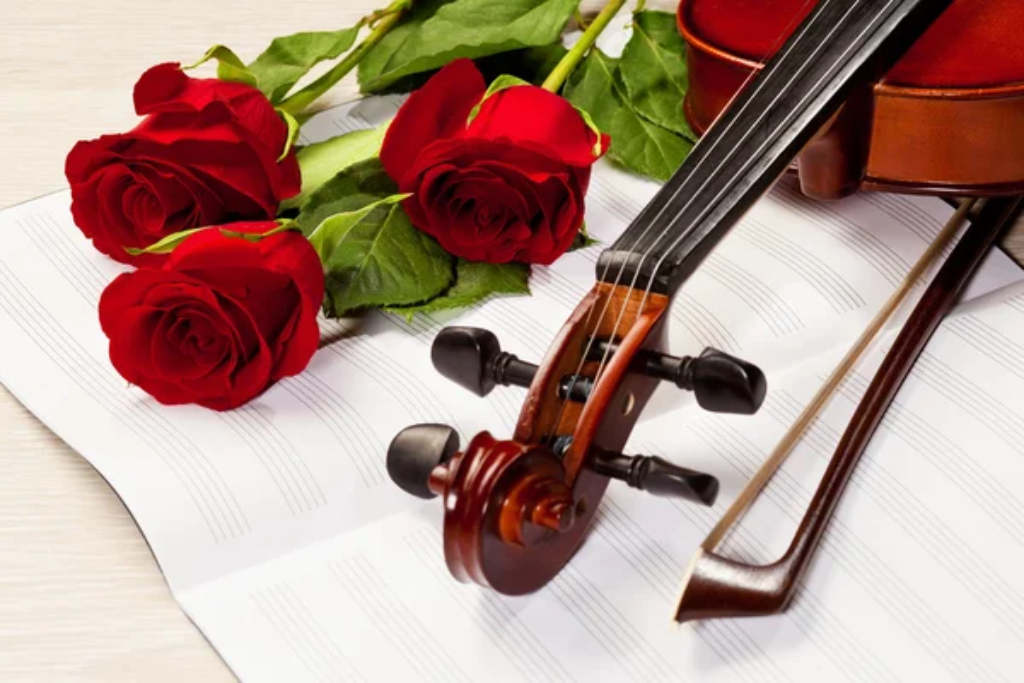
- the red rose at x=181, y=164 longest dimension: 8.3 centimeters
- the red rose at x=181, y=164 - width: 5.9 centimeters
- estimated depth of the black tuning peg at x=709, y=379: 69.0 centimeters
- Euclidean distance the red rose at x=181, y=164 to the black tuning peg at x=709, y=379: 24.2 centimeters
